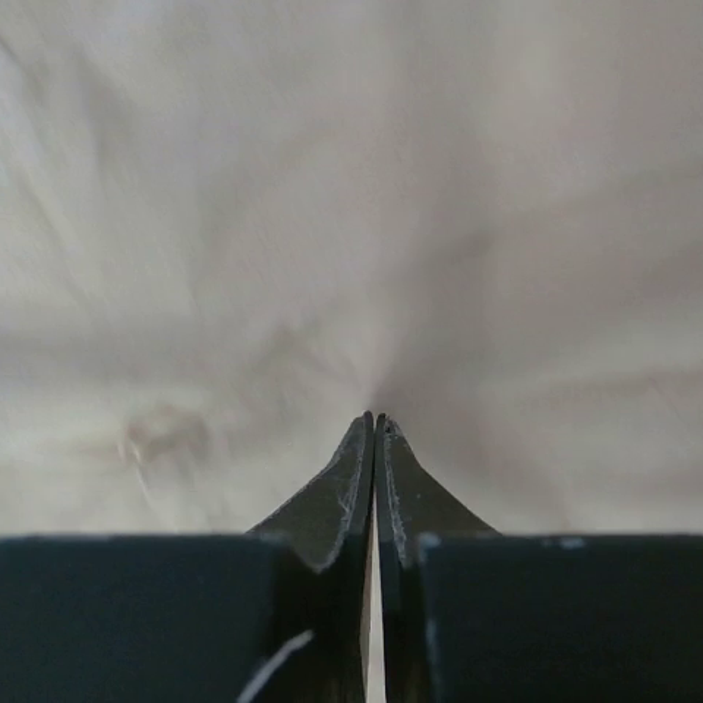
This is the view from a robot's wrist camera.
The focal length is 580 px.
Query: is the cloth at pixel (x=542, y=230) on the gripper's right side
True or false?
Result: True
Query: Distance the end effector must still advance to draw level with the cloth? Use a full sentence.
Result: For the fingertips to be even with the cloth, the arm must advance 42mm.
